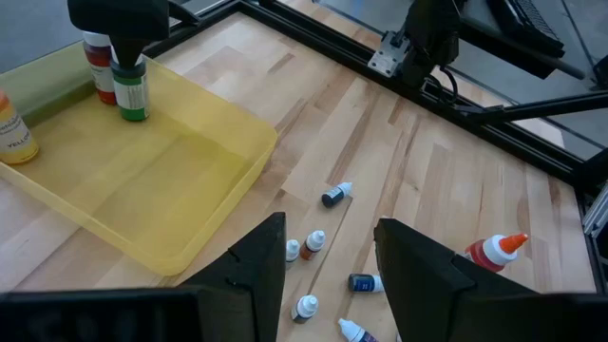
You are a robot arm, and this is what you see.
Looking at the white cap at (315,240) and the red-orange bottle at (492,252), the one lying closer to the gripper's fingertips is the white cap.
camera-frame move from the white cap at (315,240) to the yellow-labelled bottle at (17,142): 0.291 m to the left, 0.098 m up and 0.016 m back
